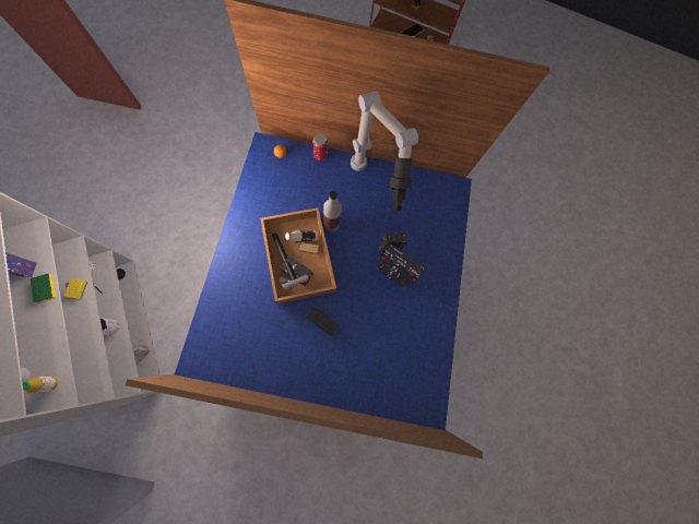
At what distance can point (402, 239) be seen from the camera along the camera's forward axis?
1391 mm

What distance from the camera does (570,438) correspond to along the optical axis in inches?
86.05

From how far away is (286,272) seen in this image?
142.3cm

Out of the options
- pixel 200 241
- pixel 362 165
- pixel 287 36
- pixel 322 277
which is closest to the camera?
pixel 287 36

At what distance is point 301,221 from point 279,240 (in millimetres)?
154

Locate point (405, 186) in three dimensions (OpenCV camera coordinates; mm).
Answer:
(225, -304, 1332)

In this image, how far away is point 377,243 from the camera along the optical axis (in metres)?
1.561

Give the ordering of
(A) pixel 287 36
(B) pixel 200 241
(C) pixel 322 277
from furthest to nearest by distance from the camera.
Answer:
(B) pixel 200 241, (C) pixel 322 277, (A) pixel 287 36

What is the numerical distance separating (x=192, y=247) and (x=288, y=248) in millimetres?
1177

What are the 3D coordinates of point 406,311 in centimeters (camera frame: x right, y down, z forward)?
(25.5, 22.1, 148.3)

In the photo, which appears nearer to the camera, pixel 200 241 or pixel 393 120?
pixel 393 120

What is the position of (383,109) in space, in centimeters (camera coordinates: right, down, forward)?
(12.9, -56.9, 124.4)

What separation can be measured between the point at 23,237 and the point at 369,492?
227.1cm

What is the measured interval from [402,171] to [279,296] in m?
0.737

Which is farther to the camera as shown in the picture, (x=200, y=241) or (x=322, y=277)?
(x=200, y=241)

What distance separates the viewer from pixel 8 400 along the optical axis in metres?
1.131

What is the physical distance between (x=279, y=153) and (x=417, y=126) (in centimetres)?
66.5

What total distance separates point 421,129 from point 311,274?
839 mm

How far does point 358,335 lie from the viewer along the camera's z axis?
4.720ft

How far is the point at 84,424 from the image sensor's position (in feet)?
6.579

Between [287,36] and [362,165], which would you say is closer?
[287,36]

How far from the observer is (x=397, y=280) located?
1.483 metres

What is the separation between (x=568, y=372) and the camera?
2303mm
